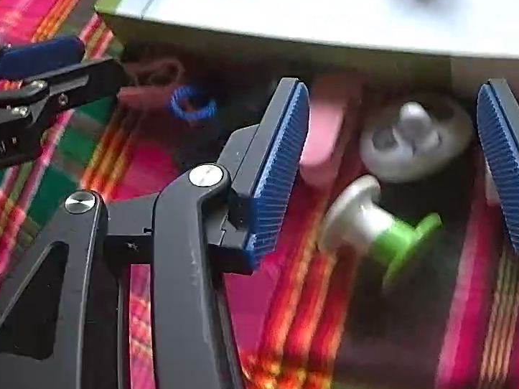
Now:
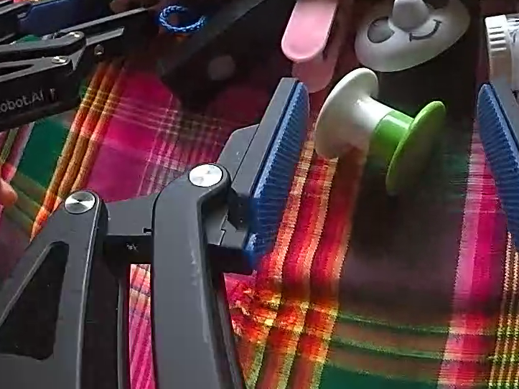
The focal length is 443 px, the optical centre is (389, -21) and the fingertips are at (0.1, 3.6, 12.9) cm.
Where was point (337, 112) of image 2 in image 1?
[341, 216]
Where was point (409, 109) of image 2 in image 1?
[409, 218]
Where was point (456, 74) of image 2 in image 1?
[455, 192]
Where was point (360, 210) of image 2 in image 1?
[356, 303]
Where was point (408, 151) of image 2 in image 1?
[404, 264]
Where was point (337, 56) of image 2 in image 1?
[342, 156]
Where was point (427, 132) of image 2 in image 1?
[423, 247]
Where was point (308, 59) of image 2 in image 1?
[315, 164]
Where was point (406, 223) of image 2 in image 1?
[398, 313]
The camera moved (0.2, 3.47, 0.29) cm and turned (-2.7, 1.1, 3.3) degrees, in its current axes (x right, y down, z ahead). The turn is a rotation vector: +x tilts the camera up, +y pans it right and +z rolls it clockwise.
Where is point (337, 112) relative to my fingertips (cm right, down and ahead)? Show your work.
Match in image 1: (341, 216)
Lens distortion: too large to triangulate
Estimated depth ≈ 13.1 cm
Right of the camera ≈ -1.6 cm
Down from the camera ≈ 4.1 cm
Offset = (right, down, depth) - fingertips = (-1.6, 4.1, 13.1) - (0.1, 3.6, 12.9) = (-1.7, 0.5, 0.2) cm
If I closed now, would that point be between the fingertips? yes
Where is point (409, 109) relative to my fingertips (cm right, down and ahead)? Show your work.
Match in image 1: (409, 218)
Lens distortion: too large to triangulate
Estimated depth ≈ 15.8 cm
Right of the camera ≈ 0.8 cm
Down from the camera ≈ 4.8 cm
Offset = (right, down, depth) - fingertips = (0.8, 4.8, 15.8) - (0.1, 3.6, 12.9) = (0.7, 1.2, 2.9) cm
If I closed now, would that point be between the fingertips? no
